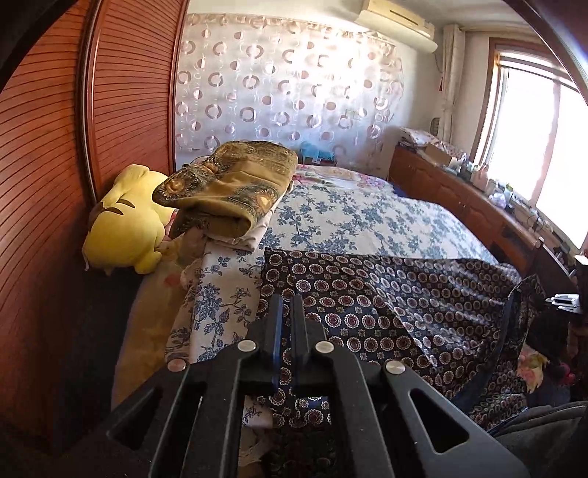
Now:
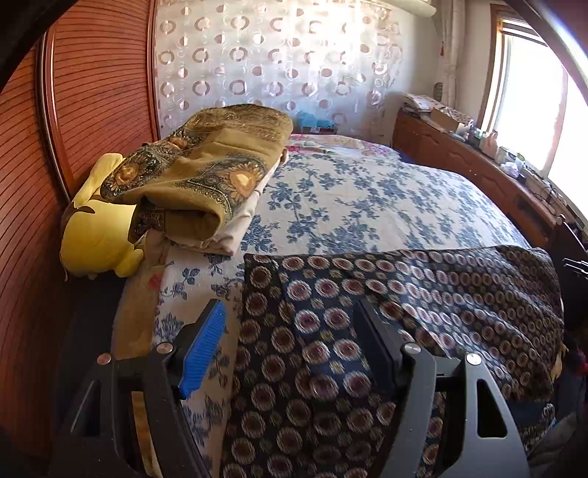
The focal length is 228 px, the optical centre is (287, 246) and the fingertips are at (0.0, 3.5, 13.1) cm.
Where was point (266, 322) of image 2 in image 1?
[278, 285]
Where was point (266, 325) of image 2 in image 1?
[278, 286]
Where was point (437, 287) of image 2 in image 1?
[396, 280]
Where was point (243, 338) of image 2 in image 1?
[263, 294]
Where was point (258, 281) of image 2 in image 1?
[274, 262]
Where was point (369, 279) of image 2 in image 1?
[344, 267]
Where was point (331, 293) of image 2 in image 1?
[318, 272]
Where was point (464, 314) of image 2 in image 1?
[421, 300]
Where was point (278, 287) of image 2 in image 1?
[286, 266]
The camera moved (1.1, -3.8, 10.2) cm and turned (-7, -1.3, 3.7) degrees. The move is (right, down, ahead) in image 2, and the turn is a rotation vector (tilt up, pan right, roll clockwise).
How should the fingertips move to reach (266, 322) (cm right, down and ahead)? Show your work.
Match in image 1: (278, 285)
Lens distortion: small
Corrected for the turn = (278, 285) rotated by (7, 1.3, -3.7) degrees = (285, 257)
Parallax in y = 257 - 322 = -65 px
Pixels from centre = 257 - 246 = 11 px
Depth = (focal length · move down - pixels from centre · move ahead) / parallax = (228 · (-3.8) - 11 · 10.2) / (-65) = (-866.4 - 112.2) / (-65) = -978.6 / (-65) = 15.1 cm
Right of the camera ≈ -1.5 cm
Down from the camera ≈ 5.2 cm
Offset = (right, down, depth) - fingertips = (-1.5, 5.2, 15.1) - (0.0, 3.5, 13.1) = (-1.5, 1.7, 2.0) cm
Would the fingertips close on that exact spot? no
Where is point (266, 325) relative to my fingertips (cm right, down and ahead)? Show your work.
Match in image 1: (278, 286)
Lens distortion: small
Corrected for the turn = (278, 286) rotated by (7, 1.3, -3.7) degrees = (285, 258)
Parallax in y = 258 - 325 = -67 px
Pixels from centre = 258 - 246 = 12 px
Depth = (focal length · move down - pixels from centre · move ahead) / parallax = (228 · (-3.8) - 12 · 10.2) / (-67) = (-866.4 - 122.4) / (-67) = -988.8 / (-67) = 14.8 cm
Right of the camera ≈ -1.4 cm
Down from the camera ≈ 5.3 cm
Offset = (right, down, depth) - fingertips = (-1.4, 5.3, 14.8) - (0.0, 3.5, 13.1) = (-1.4, 1.8, 1.7) cm
Would the fingertips close on that exact spot? no
